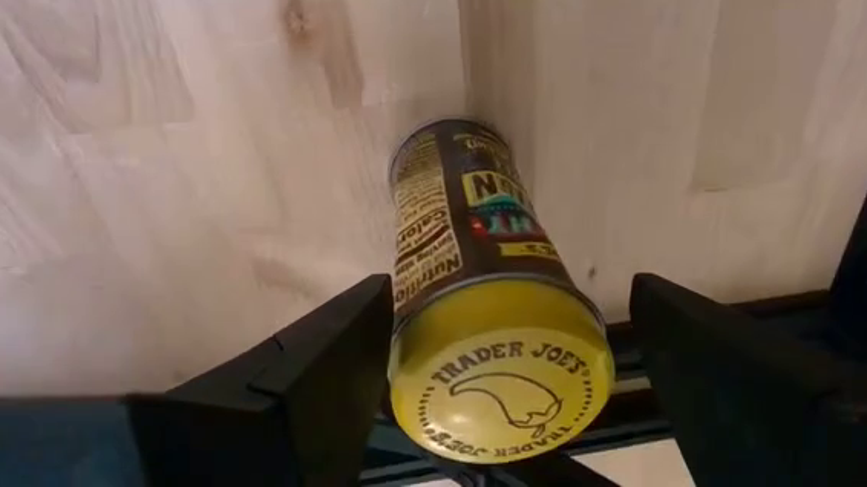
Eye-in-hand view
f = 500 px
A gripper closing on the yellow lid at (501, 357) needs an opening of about 4.5 cm.
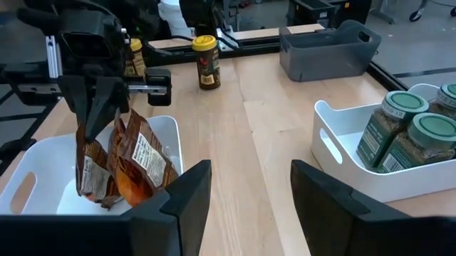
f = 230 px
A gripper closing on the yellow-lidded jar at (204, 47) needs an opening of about 4.6 cm.
